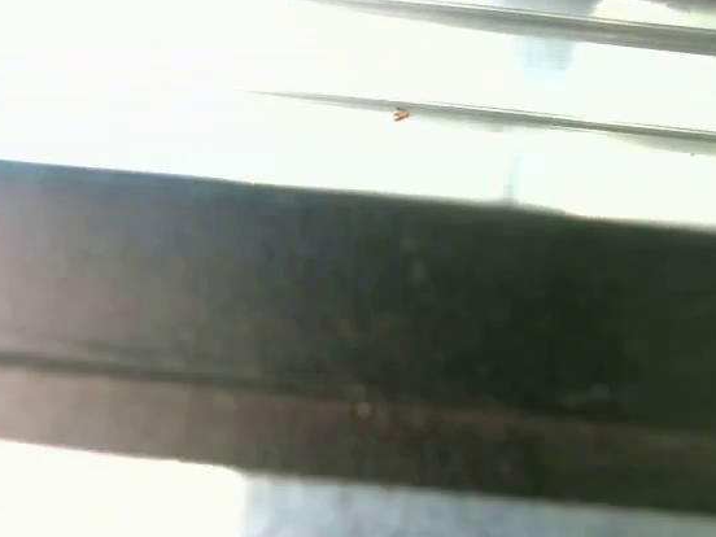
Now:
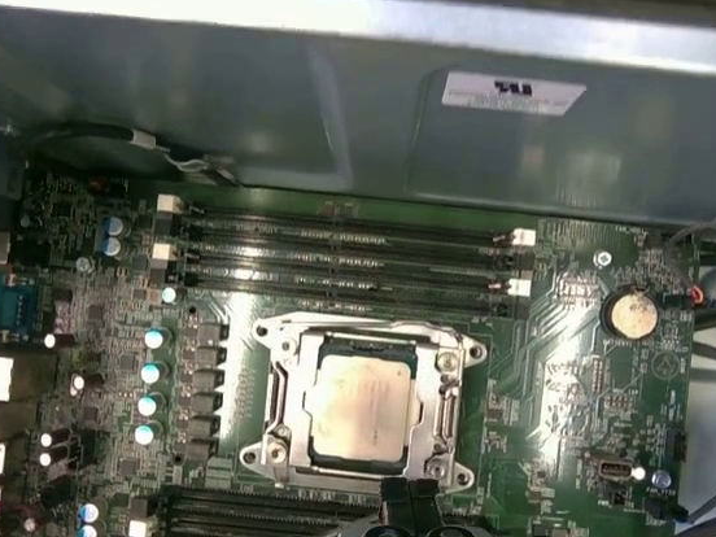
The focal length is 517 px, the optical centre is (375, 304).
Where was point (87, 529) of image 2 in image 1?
out of view
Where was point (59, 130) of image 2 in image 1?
out of view
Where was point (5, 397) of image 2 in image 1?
out of view
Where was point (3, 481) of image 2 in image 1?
out of view
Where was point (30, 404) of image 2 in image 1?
out of view
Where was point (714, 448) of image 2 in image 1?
out of view
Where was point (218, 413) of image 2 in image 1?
out of view
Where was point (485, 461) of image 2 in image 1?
out of view
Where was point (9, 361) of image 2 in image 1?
out of view
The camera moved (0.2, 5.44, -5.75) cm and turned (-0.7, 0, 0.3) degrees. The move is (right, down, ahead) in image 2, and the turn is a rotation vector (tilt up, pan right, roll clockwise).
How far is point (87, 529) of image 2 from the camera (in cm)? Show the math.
In image 1: out of view, so can't triangulate
Depth ≈ 21.7 cm
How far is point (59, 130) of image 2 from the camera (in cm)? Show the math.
In image 1: out of view, so can't triangulate
Depth ≈ 16.7 cm
